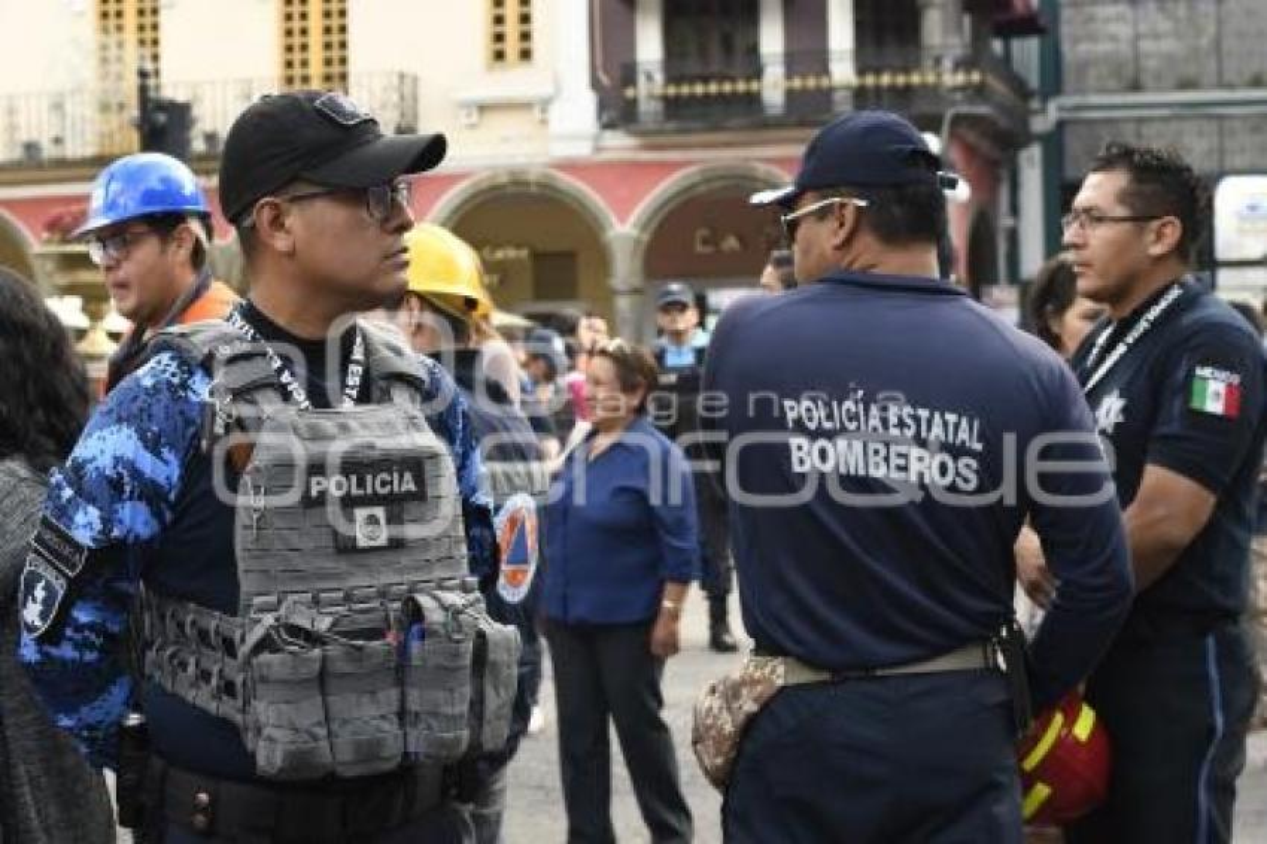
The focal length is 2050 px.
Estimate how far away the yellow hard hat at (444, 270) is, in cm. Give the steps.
Opposite edges: (407, 256), (493, 304)
Actual size ≈ 26.9 cm
Apparent size = √((493 - 407)² + (304 - 256)²) = 98 px
Depth = focal length · actual size / apparent size = 2050 · 26.9 / 98 = 562.7 cm
